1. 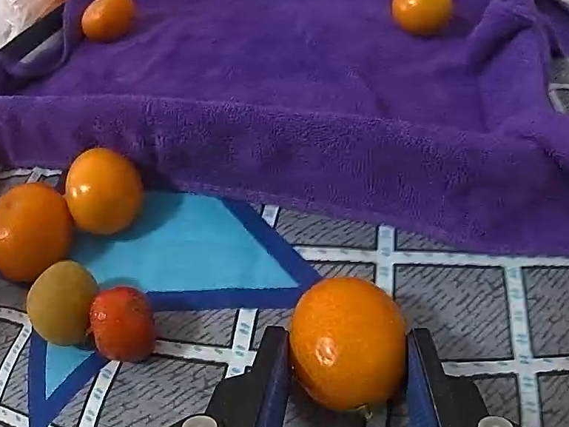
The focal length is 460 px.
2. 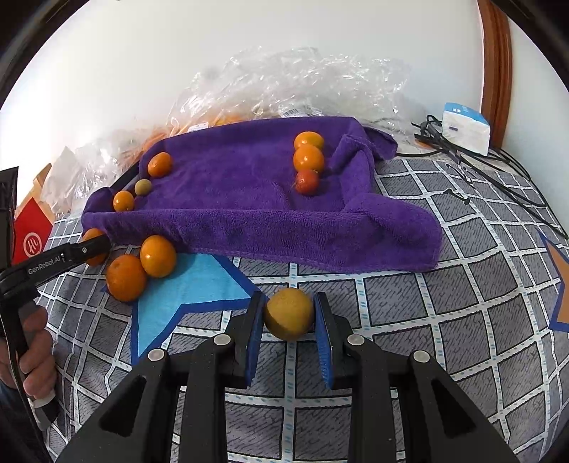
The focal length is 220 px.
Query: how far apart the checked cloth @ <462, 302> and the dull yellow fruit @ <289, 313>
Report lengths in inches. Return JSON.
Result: {"estimate_in": 4.4}
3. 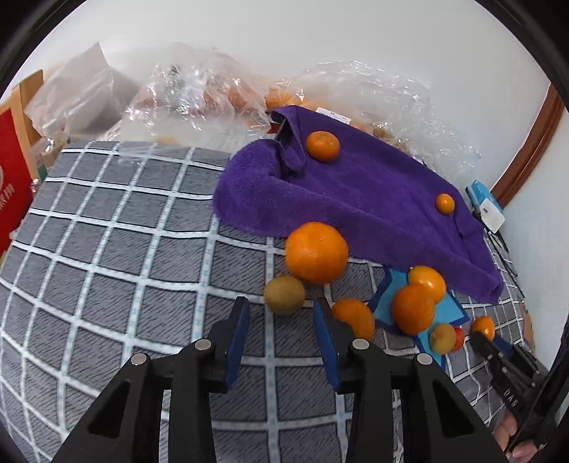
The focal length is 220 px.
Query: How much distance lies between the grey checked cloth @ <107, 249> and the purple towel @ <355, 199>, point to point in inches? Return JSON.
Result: {"estimate_in": 9.0}
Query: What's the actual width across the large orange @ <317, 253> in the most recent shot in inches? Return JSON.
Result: {"estimate_in": 1.7}
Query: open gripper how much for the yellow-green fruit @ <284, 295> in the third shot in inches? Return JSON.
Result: {"estimate_in": 0.9}
